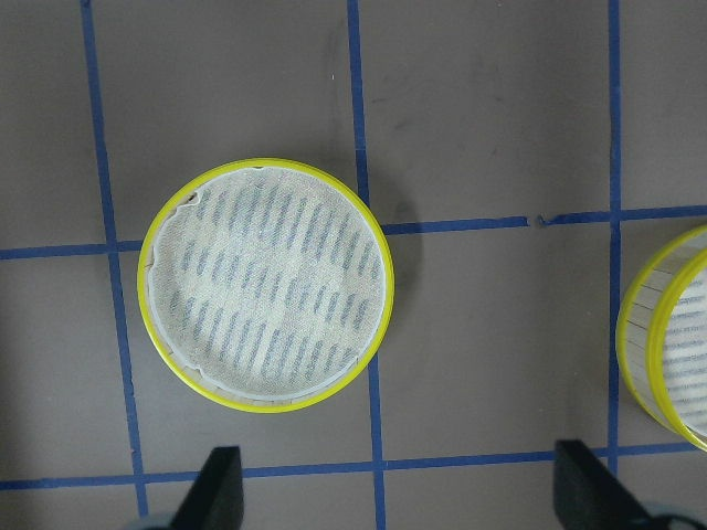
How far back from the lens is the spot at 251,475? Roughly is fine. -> The spot at 251,475 sits about 53 centimeters away.
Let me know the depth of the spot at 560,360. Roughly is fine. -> The camera is 51 centimeters from the spot at 560,360.
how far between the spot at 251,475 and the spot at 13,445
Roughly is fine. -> I get 25 centimeters.
